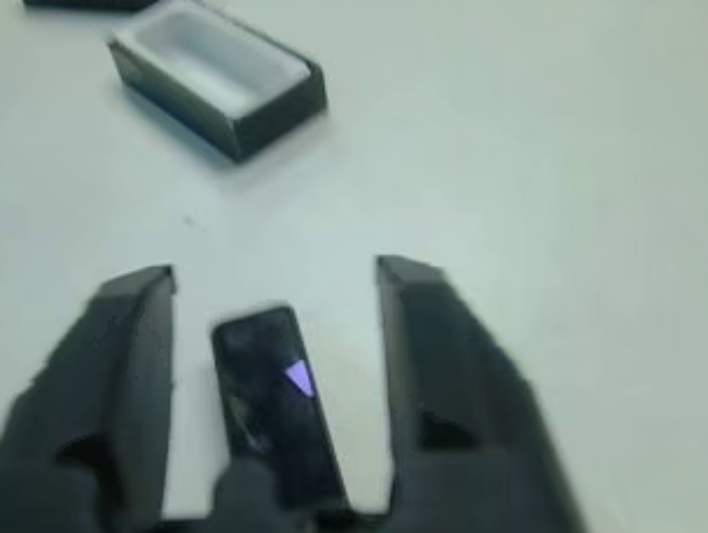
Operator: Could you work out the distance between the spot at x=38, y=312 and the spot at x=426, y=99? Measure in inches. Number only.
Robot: 7.0
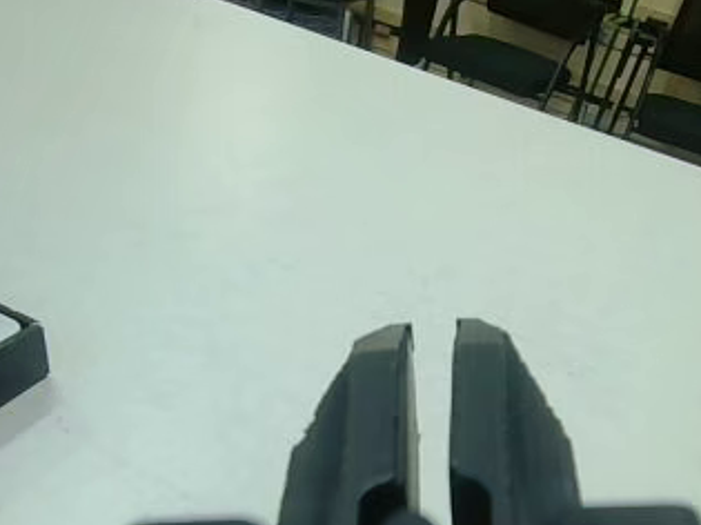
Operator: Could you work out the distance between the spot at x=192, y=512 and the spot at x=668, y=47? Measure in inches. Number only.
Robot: 112.2
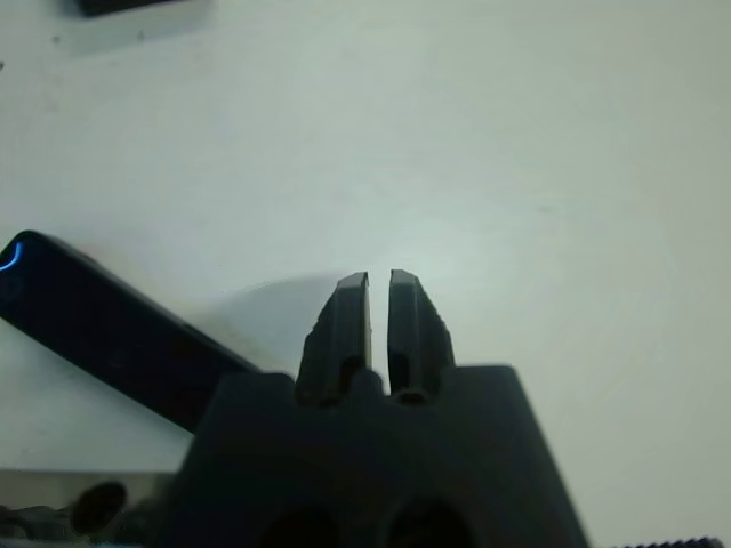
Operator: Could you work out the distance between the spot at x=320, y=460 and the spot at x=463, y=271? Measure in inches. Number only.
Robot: 5.2
